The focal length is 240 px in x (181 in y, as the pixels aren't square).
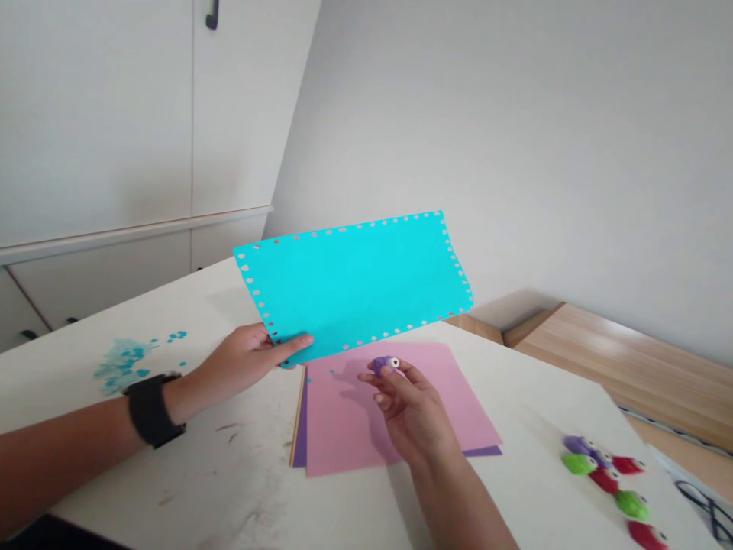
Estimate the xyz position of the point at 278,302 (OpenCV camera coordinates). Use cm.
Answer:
(-10.4, 4.3, 28.2)

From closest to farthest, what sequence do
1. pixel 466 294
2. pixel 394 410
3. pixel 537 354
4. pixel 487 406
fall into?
pixel 394 410 → pixel 466 294 → pixel 487 406 → pixel 537 354

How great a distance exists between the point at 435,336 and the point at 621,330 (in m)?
0.960

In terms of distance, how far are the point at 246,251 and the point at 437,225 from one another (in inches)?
10.49

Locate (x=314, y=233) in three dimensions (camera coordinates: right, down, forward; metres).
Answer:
(-0.062, -0.065, 0.281)

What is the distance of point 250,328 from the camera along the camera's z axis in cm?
27.8

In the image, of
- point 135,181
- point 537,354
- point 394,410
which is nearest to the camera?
point 394,410

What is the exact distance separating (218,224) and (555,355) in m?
1.488

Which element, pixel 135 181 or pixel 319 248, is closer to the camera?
pixel 319 248

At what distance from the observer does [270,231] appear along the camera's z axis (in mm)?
1097

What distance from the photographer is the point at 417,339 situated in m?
0.531

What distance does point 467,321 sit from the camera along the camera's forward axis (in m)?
1.177

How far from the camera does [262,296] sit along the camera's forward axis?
0.269 meters

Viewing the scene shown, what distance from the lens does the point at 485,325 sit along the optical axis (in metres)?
1.214

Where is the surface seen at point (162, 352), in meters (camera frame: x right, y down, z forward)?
(-0.274, 0.137, 0.318)

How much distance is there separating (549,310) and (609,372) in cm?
45.0

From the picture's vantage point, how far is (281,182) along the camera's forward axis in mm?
919

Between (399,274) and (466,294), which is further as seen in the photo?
(466,294)

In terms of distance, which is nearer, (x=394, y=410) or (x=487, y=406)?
(x=394, y=410)

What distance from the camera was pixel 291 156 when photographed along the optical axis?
33.56 inches

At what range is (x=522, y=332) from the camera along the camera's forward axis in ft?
3.503

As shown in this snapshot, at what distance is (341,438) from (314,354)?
5.52 inches

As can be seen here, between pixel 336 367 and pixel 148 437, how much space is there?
228 millimetres
